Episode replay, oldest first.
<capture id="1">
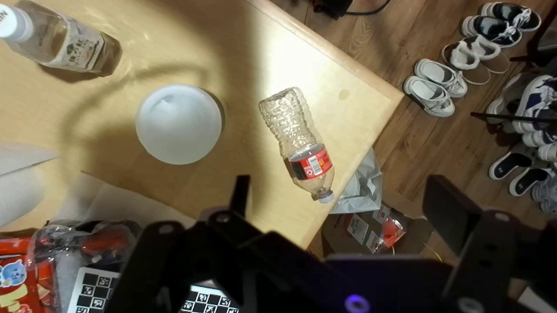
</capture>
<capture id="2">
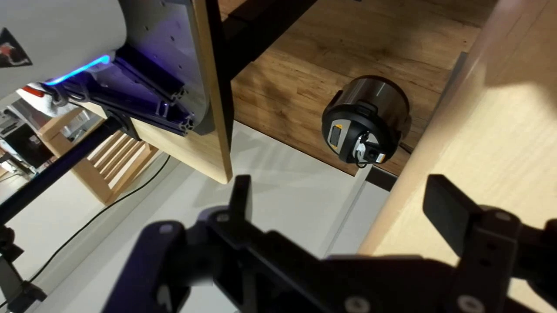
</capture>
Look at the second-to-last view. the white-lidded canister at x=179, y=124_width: 0.084 m
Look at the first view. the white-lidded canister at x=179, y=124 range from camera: 0.326 m
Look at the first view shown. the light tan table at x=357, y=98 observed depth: 0.565 m
